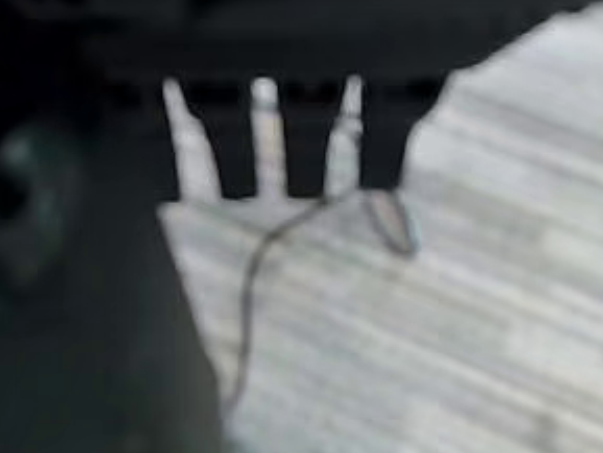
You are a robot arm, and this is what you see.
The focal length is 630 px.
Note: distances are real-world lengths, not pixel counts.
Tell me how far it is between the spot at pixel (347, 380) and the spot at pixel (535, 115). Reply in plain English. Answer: Going straight from the spot at pixel (347, 380) to the spot at pixel (535, 115) covers 0.302 m.
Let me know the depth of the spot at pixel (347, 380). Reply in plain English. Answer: Along the camera's viewing axis, the spot at pixel (347, 380) is 0.538 m out.
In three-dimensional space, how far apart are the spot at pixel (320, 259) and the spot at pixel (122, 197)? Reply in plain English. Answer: A straight line from the spot at pixel (320, 259) to the spot at pixel (122, 197) would be 0.489 m long.
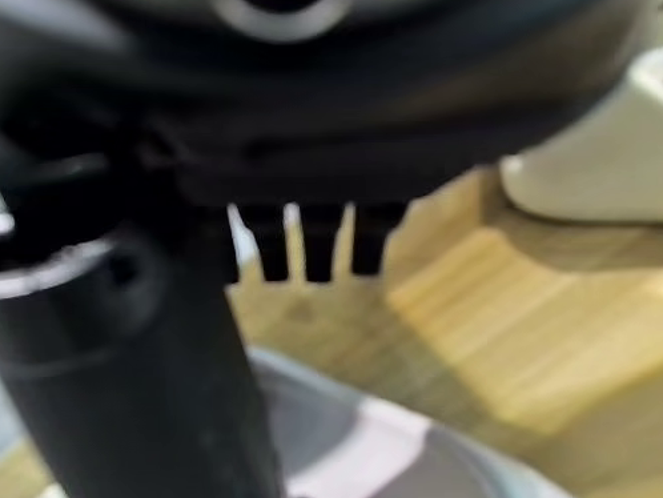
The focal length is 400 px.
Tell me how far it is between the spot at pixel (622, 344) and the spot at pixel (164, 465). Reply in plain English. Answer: Going straight from the spot at pixel (622, 344) to the spot at pixel (164, 465) covers 0.146 m.
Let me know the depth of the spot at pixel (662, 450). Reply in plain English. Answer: Along the camera's viewing axis, the spot at pixel (662, 450) is 0.101 m out.
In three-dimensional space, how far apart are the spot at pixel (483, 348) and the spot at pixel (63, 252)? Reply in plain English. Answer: A straight line from the spot at pixel (483, 348) to the spot at pixel (63, 252) would be 0.172 m long.
